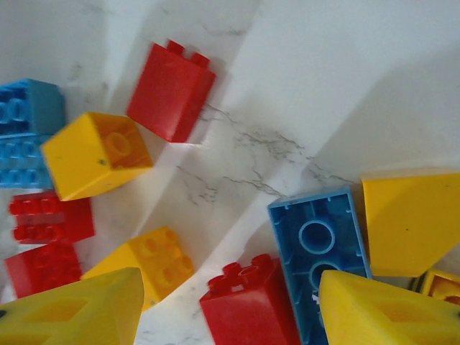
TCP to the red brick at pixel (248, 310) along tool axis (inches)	0.3
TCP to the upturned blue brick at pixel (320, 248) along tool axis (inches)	0.7
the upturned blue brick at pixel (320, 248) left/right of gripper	right
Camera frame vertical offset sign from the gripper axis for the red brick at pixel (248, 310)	down
